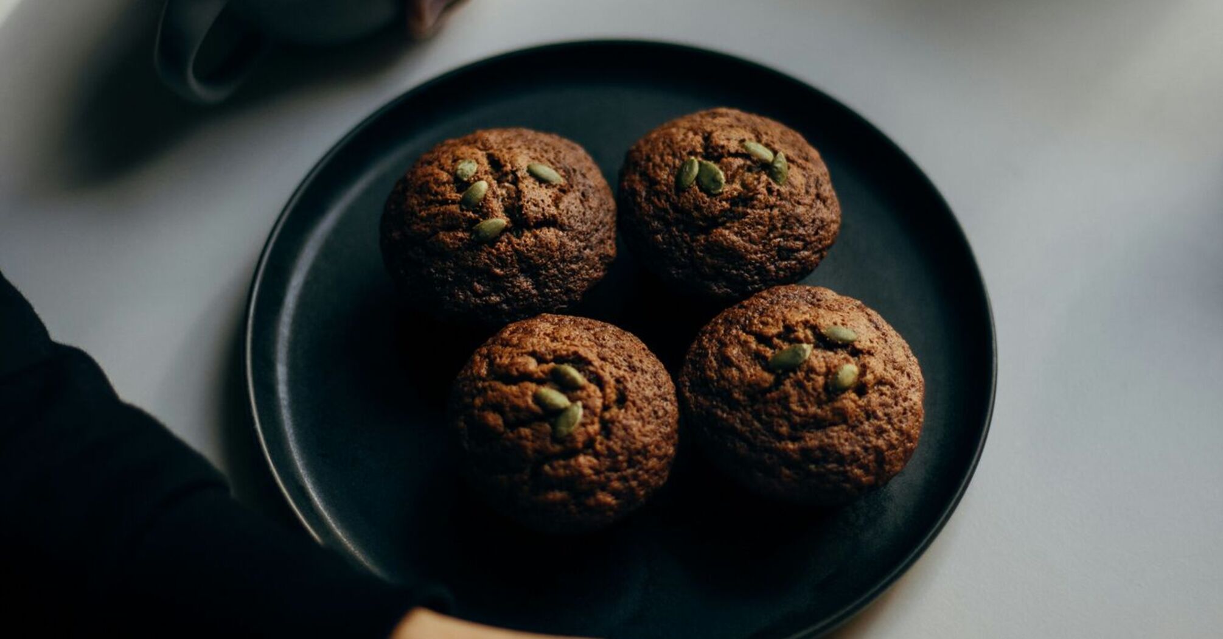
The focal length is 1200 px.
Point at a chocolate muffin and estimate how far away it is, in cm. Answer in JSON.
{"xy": [804, 395], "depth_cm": 34.2}
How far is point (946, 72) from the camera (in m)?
0.451
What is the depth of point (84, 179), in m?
0.420
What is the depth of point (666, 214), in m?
0.372
